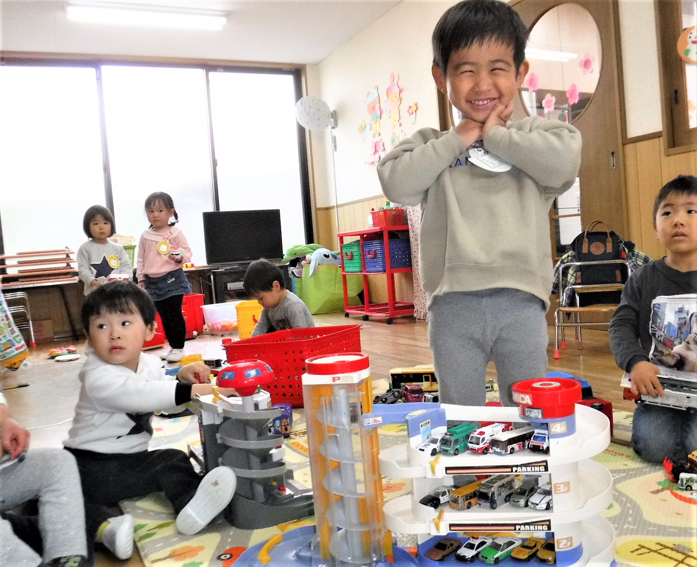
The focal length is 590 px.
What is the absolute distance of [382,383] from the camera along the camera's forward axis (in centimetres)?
231

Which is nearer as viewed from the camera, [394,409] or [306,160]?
[394,409]

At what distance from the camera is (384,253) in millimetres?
4414

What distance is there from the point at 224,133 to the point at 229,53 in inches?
30.4

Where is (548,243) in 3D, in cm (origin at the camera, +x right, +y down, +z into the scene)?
(39, -8, 114)

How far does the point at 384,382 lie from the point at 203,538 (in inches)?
49.8

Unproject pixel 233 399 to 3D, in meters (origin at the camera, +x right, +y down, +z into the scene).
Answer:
(-0.23, 0.23, 1.18)

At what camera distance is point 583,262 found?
2748 millimetres

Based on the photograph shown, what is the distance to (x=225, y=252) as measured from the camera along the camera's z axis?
18.6 feet

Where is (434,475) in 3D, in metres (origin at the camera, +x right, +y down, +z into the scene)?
(0.12, 0.26, 0.81)

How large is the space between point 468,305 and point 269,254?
4.82 m

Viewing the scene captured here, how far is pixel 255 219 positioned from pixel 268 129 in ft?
3.63

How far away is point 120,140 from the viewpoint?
5660 millimetres

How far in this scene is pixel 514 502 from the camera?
858 mm

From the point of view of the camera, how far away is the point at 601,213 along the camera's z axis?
127 inches

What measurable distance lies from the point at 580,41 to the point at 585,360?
185 centimetres

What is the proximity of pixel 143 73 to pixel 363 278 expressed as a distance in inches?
117

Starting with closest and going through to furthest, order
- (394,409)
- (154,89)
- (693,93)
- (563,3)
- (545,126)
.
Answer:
(394,409)
(545,126)
(693,93)
(563,3)
(154,89)

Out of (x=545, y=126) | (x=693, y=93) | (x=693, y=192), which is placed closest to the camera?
(x=545, y=126)

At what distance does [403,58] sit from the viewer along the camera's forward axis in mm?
4738

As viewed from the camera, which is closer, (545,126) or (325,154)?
(545,126)

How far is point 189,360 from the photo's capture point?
2.55m
